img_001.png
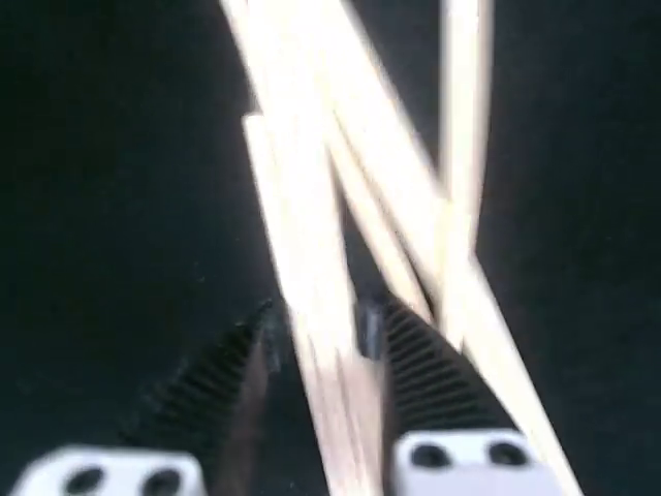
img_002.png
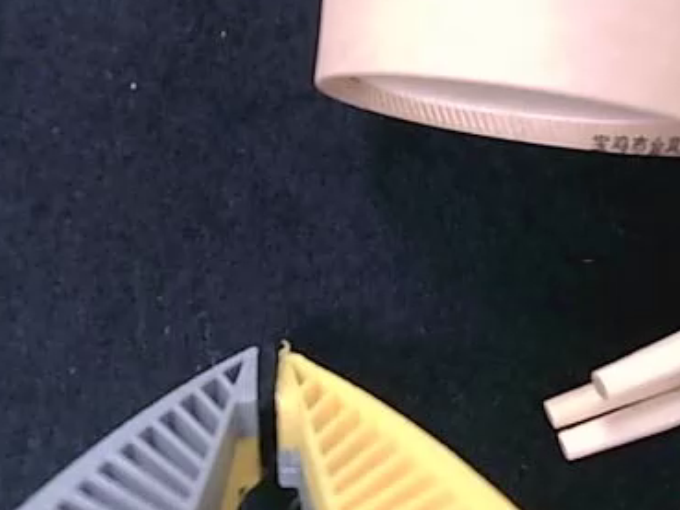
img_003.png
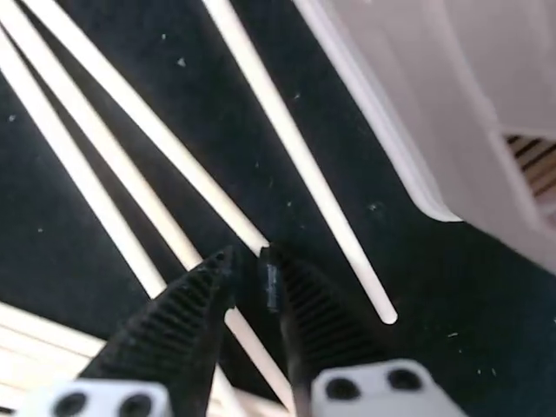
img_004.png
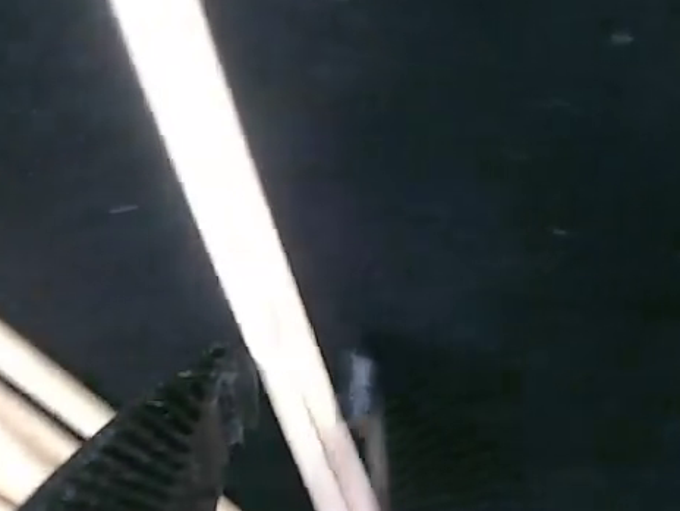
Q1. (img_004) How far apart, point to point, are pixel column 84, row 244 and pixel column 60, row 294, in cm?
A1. Approx. 1.1 centimeters.

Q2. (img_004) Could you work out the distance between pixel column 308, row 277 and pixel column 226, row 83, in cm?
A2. Approx. 3.5 centimeters.

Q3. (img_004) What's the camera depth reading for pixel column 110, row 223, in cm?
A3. Approx. 11.1 centimeters.

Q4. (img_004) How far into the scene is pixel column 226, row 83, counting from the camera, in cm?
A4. Approx. 10.2 centimeters.

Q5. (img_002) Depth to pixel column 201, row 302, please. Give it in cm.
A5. Approx. 16.2 centimeters.

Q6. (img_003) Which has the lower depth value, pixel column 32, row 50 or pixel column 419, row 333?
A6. Pixel column 32, row 50.

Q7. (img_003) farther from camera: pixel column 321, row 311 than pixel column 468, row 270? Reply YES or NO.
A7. NO.

